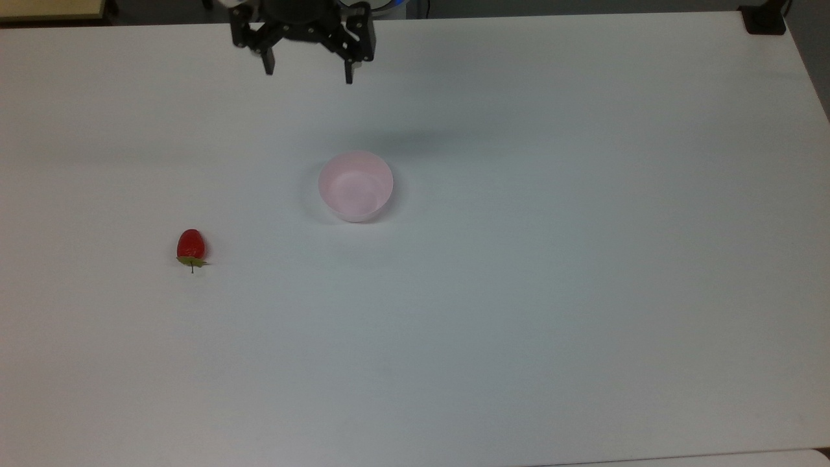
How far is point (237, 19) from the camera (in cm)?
58.8
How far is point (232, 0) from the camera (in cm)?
48.0
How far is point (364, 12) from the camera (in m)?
0.583
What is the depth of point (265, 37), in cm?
60.3
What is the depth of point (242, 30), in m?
0.603
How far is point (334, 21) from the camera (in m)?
0.583
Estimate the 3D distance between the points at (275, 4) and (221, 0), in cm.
6.9
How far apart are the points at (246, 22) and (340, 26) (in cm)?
10.0
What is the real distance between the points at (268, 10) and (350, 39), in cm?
10.8
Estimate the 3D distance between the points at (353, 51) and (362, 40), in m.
0.029
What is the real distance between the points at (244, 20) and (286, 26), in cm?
4.7
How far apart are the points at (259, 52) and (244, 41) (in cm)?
2.1
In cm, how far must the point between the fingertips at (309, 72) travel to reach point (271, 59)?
4.5
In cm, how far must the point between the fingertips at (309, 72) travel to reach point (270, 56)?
4.7
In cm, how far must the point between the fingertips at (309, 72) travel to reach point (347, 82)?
4.8
